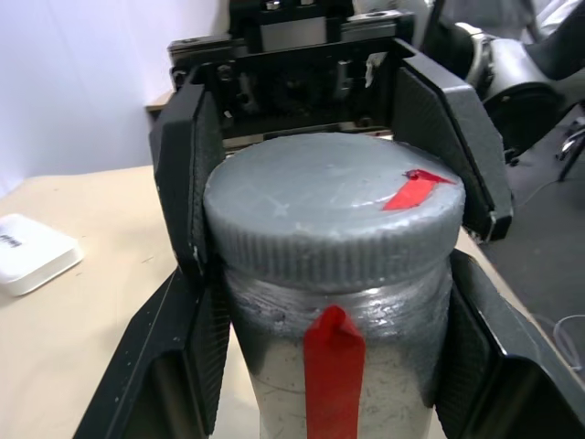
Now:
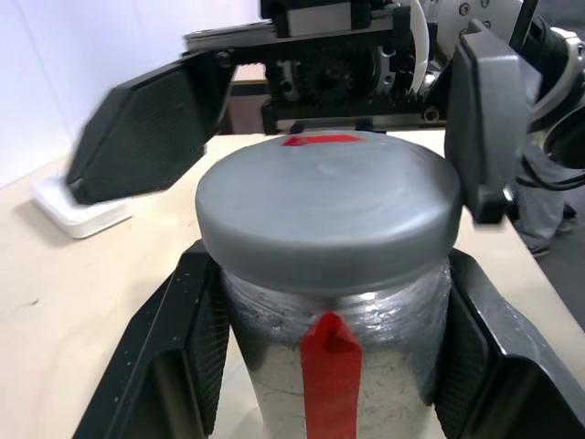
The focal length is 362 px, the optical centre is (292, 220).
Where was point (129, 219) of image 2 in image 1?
[77, 265]
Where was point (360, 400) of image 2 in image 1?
moved
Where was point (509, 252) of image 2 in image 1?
hidden
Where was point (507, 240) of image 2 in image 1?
hidden
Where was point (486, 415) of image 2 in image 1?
on the gripper
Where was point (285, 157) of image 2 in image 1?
moved
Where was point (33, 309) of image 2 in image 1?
out of view
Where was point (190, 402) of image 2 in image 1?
on the gripper
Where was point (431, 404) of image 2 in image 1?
on the gripper
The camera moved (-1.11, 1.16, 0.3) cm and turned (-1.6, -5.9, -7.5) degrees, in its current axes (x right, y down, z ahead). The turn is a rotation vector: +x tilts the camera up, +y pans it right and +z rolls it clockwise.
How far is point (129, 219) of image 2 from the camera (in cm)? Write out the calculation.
In image 1: (77, 265)
Lens distortion: small
With the camera's turn undone = (77, 265) rotated by (1.6, 5.9, 7.5) degrees = (122, 228)
Shift in y = 228 − 219 = 9 px, too small to triangulate
Depth ≈ 42.7 cm
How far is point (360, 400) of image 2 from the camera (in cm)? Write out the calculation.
In image 1: it moved, so can't triangulate
Depth ≈ 6.7 cm
